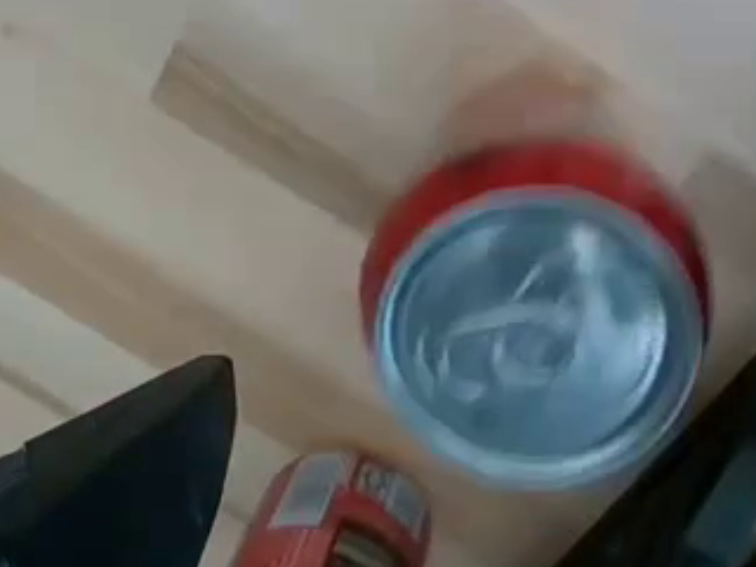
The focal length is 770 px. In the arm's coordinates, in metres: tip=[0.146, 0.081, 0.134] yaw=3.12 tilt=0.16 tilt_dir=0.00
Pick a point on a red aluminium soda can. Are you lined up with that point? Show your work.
Red aluminium soda can: at (540, 323)
Spot straight below the gripper: (501, 335)
Offset right in the picture ≈ 0.006 m
Offset up in the picture ≈ 0.003 m
Picture right, in the arm's axes = (cos(yaw), sin(yaw)) = (cos(3.12), sin(3.12)) = (-1.000, 0.022)
Picture up, in the arm's axes = (-sin(yaw), cos(yaw)) = (-0.022, -1.000)
Move = offset right · picture right + offset up · picture up = 0.006 · (-1.000, 0.022) + 0.003 · (-0.022, -1.000) = (-0.006, -0.003) m
Goal = tip + move = (0.146, 0.081) + (-0.006, -0.003) = (0.140, 0.078) m
Length of the move = √((-0.006)² + (-0.003)²) = 0.007 m
Lined up (within 0.02 m)? 0.007 < 0.02, so yes
